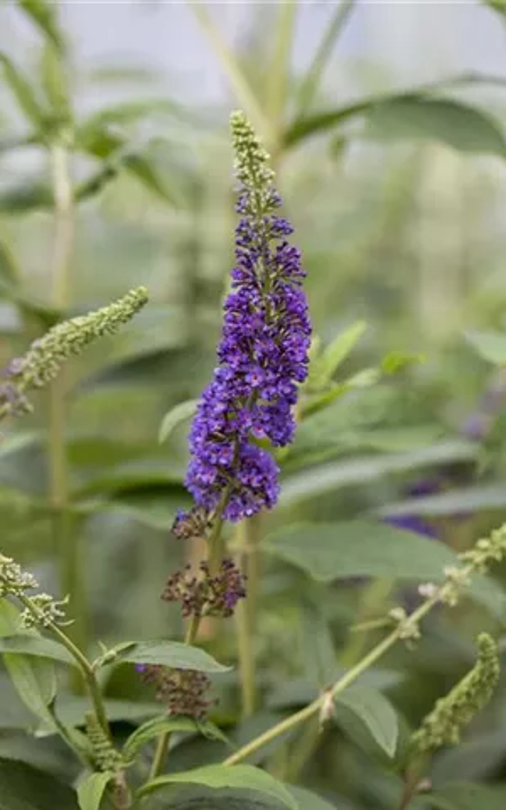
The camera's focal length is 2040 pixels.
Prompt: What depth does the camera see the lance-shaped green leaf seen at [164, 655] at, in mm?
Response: 752 mm

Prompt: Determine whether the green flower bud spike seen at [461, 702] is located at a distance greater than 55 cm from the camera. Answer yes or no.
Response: yes

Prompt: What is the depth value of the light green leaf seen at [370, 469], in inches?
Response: 42.6 in

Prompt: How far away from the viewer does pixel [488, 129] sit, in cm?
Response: 109.1 cm

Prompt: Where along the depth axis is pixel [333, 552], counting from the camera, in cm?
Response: 94.4 cm

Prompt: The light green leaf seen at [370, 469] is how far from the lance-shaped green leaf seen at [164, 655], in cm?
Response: 34.8 cm

